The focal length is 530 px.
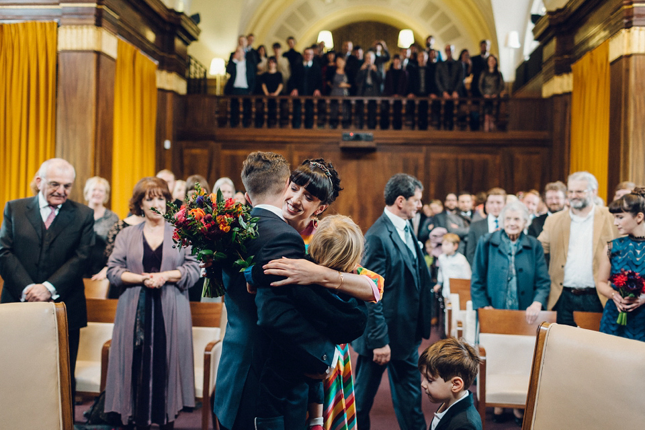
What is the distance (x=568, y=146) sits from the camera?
8492 millimetres

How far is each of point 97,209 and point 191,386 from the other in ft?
6.70

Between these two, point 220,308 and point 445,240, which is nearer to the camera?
point 220,308

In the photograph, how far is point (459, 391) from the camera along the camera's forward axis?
6.58 feet

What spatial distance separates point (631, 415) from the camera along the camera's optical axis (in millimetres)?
1547

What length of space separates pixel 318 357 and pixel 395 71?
8.31 metres

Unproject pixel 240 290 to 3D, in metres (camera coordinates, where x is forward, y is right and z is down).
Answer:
(1.71, -0.27, 0.25)

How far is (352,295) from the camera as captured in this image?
5.46 feet

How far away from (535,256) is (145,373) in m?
2.52

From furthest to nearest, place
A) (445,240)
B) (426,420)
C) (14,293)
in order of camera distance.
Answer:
(445,240)
(426,420)
(14,293)

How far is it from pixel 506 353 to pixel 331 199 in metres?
1.88

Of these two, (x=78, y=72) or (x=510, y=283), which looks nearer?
(x=510, y=283)

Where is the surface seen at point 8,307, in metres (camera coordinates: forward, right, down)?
(1.72, -1.02, 0.30)

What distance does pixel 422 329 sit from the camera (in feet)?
9.53

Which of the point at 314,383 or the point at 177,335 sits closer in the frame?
the point at 314,383

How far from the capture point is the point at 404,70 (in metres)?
9.10

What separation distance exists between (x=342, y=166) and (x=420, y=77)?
2067 millimetres

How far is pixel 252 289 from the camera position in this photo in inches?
64.8

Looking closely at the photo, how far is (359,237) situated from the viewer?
5.60ft

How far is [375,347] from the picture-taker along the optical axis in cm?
266

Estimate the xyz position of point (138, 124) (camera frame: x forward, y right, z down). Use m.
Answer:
(7.92, -2.77, -1.36)

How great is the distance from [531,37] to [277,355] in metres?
11.8

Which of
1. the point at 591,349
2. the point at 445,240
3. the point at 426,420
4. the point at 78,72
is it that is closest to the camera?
the point at 591,349
